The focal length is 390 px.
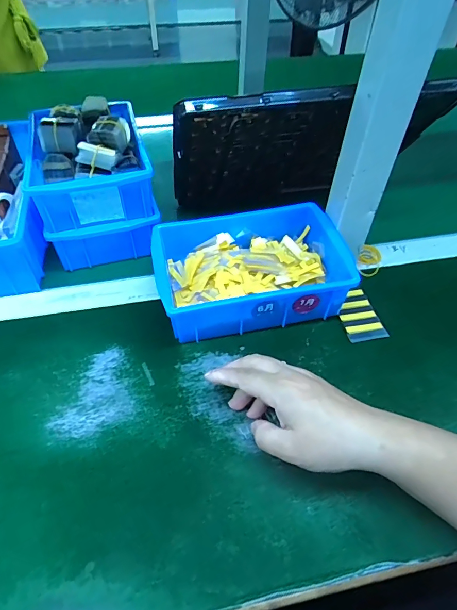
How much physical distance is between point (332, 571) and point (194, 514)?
0.107 meters

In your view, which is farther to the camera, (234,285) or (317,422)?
(234,285)

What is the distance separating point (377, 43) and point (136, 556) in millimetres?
442

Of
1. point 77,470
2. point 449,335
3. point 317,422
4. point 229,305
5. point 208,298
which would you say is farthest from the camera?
point 449,335

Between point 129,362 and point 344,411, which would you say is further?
point 129,362

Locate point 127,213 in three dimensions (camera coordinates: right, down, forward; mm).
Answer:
(-117, -106, 448)

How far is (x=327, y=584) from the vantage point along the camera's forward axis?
28.2 centimetres

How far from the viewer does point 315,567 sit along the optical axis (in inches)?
11.36

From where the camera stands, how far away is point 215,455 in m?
0.340

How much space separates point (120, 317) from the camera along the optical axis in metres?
0.437

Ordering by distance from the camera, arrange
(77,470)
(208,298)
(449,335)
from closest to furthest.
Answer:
(77,470), (208,298), (449,335)

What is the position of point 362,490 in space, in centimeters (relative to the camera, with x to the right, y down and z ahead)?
(10.8, 14.8, 31.9)

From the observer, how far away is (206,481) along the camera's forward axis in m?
0.326

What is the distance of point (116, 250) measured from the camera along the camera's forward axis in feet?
1.586

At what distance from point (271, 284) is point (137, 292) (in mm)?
158

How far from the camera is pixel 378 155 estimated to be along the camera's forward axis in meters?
0.374

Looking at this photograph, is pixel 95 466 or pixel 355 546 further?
pixel 95 466

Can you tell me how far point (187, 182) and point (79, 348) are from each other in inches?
10.34

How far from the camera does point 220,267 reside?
442 mm

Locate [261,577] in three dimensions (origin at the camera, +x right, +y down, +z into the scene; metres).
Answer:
(0.023, 0.195, 0.284)

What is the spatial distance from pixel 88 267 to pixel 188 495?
0.979 feet

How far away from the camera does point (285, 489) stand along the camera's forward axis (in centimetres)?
32.4

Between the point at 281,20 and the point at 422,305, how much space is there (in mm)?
980
